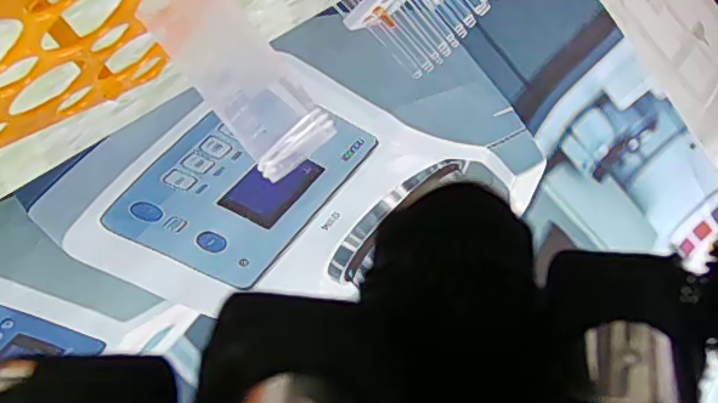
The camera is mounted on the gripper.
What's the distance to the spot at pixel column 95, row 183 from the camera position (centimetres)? 68.9
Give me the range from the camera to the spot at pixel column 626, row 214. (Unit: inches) 48.3
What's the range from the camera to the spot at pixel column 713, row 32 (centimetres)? 270.4
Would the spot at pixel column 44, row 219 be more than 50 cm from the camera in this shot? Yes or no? Yes.
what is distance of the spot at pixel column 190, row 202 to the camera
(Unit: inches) 28.9
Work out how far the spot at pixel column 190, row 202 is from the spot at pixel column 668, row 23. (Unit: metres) 2.358
